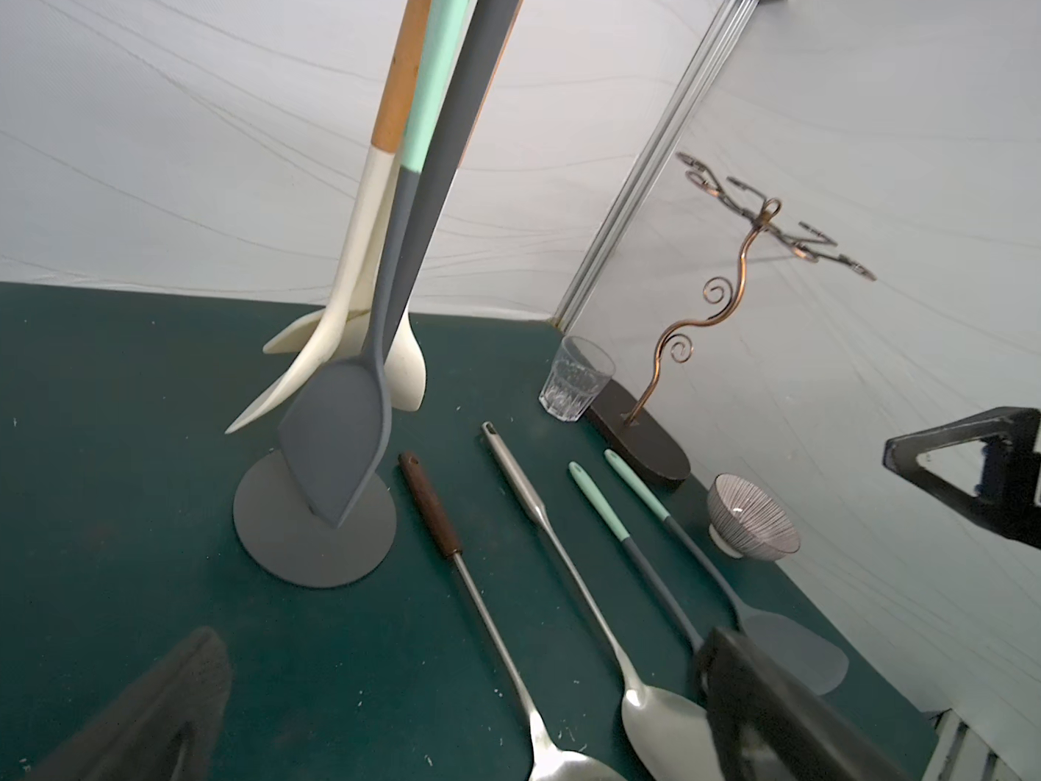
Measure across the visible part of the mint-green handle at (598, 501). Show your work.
Actual size ≈ 10.3 cm
Edges: (570, 462), (625, 538)
Size in pixels = √((625 - 570)² + (538 - 462)²) = 94 px
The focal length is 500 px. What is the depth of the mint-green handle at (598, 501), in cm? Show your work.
Distance = focal length · actual size / size in pixels = 500 · 10.3 / 94 = 54.8 cm
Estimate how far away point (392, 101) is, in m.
0.26
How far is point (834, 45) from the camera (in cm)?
62.3
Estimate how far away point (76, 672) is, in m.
0.28
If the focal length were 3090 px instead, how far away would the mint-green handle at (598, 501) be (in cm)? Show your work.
Distance = focal length · actual size / size in pixels = 3090 · 10.3 / 94 = 338.6 cm
